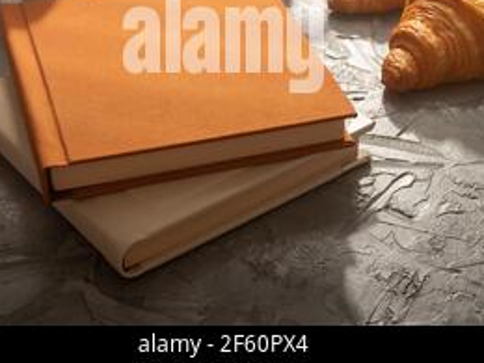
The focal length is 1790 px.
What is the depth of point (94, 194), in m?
1.050
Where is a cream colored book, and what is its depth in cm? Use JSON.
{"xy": [157, 205], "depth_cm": 104.4}
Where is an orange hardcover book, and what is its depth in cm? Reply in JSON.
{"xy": [168, 82], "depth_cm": 110.8}
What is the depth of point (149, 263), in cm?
103.6
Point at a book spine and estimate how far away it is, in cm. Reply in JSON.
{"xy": [32, 95], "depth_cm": 109.6}
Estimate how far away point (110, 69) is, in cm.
111.9
